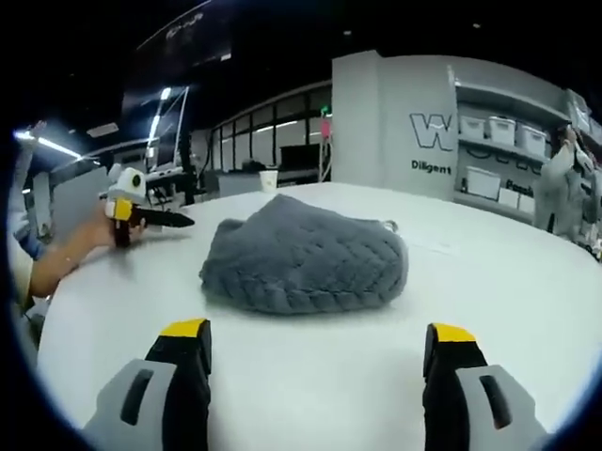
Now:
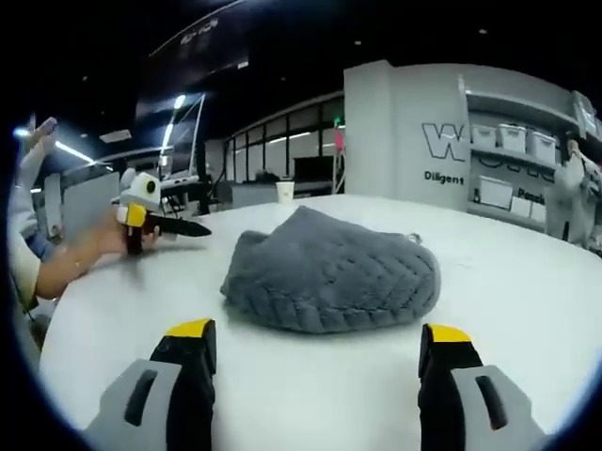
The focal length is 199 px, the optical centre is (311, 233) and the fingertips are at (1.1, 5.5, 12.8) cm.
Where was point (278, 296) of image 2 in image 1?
[249, 278]
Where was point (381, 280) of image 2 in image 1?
[346, 264]
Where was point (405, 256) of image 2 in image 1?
[373, 242]
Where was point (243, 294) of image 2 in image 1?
[217, 277]
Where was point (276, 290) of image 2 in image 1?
[247, 273]
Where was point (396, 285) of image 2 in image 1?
[360, 268]
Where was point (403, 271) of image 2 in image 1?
[369, 255]
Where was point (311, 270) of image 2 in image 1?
[280, 254]
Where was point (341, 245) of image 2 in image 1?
[312, 231]
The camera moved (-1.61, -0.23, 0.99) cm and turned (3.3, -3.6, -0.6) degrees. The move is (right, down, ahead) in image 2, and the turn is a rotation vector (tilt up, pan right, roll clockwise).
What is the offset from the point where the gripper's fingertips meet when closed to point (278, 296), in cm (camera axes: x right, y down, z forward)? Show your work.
In image 1: (249, 278)
Lens distortion: too large to triangulate
Estimated depth: about 13.9 cm
Right of the camera: about -2.4 cm
Down from the camera: about 4.6 cm
Offset = (right, down, depth) - fingertips = (-2.4, 4.6, 13.9) - (1.1, 5.5, 12.8) = (-3.5, -0.9, 1.1) cm
Between the fingers? maybe
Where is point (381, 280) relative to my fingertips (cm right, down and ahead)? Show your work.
In image 1: (346, 264)
Lens distortion: too large to triangulate
Estimated depth: about 14.1 cm
Right of the camera: about 5.3 cm
Down from the camera: about 3.5 cm
Offset = (right, down, depth) - fingertips = (5.3, 3.5, 14.1) - (1.1, 5.5, 12.8) = (4.2, -2.0, 1.3) cm
Between the fingers? no
